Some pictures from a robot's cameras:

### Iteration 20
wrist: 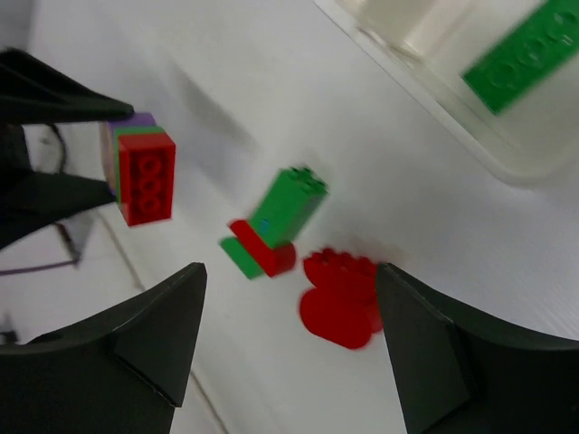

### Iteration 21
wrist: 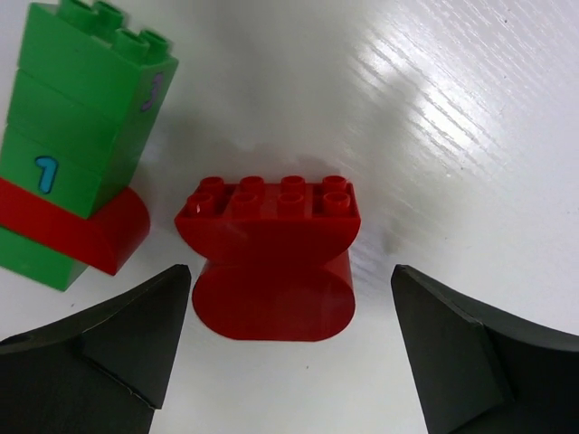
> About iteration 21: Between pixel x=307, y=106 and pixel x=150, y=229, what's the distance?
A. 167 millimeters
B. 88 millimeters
B
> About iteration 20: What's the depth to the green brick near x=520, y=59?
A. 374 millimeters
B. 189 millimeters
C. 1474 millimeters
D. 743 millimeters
B
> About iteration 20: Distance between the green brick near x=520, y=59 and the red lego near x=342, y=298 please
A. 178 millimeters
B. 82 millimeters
A
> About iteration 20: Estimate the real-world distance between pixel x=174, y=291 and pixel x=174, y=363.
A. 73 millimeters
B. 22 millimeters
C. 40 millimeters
B
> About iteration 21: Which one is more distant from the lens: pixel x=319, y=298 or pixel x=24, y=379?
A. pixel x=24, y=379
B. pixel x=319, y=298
B
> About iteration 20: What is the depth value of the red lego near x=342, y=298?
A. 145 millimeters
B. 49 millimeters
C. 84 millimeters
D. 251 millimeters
D
